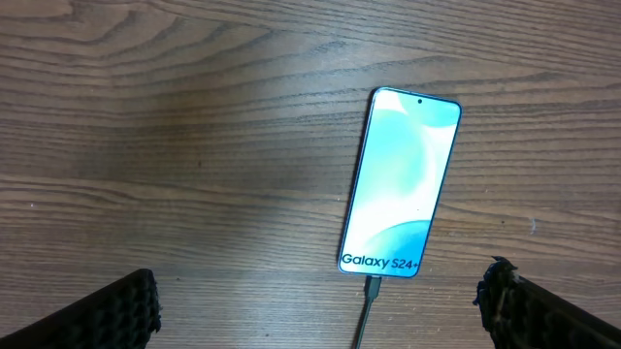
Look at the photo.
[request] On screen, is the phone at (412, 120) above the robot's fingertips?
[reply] yes
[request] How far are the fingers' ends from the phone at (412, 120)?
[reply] 18.8 centimeters
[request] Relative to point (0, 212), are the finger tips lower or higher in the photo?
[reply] lower
